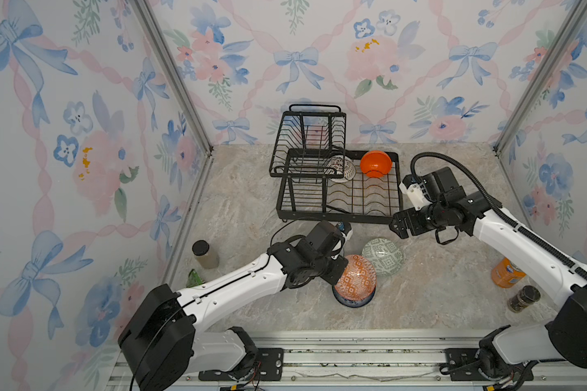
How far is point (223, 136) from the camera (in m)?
1.23
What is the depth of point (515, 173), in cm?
118.6
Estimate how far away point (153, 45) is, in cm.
90.0
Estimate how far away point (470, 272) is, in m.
0.91
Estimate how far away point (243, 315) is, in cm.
82.8
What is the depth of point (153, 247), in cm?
92.1
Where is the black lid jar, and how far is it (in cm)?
(201, 250), 84.4 cm
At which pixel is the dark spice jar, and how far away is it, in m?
(521, 300), 0.786 m
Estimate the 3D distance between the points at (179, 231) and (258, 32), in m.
0.70
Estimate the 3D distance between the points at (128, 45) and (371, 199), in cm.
83.6
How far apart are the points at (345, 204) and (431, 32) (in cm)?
60.2
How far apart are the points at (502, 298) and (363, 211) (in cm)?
46.9
